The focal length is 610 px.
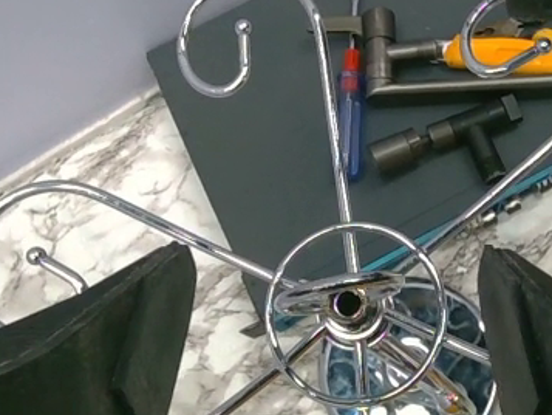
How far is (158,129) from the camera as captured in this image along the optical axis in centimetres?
61.8

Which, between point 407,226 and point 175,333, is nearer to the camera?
point 175,333

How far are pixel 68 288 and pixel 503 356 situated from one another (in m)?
0.518

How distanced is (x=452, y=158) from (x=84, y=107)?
36.4 centimetres

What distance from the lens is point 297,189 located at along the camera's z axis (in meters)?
0.509

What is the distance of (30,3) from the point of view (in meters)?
0.506

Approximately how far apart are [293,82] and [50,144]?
26.3 cm

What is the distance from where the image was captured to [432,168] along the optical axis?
0.485 m

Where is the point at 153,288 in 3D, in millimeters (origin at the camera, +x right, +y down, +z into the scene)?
(-24, 16, 125)

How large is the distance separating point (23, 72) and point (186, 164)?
6.28 inches

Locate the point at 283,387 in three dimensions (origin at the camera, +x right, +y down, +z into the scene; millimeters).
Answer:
(8, 147, 504)

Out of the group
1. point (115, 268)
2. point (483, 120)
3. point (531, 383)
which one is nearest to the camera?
point (531, 383)

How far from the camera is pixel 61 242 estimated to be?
60.2cm

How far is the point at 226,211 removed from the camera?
1.704 ft

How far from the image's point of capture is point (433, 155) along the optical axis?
1.598 feet

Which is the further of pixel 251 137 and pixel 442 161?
pixel 251 137

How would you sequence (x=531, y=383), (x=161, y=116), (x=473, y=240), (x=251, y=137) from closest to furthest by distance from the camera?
(x=531, y=383) < (x=473, y=240) < (x=251, y=137) < (x=161, y=116)

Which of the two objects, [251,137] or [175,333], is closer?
[175,333]

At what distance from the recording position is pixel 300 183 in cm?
51.0

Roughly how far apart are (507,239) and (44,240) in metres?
0.428

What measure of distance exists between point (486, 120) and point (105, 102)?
1.229 feet

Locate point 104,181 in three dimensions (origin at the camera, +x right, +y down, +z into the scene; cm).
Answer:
(-16.3, -2.5, 61.3)

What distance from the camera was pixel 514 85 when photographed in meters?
0.466
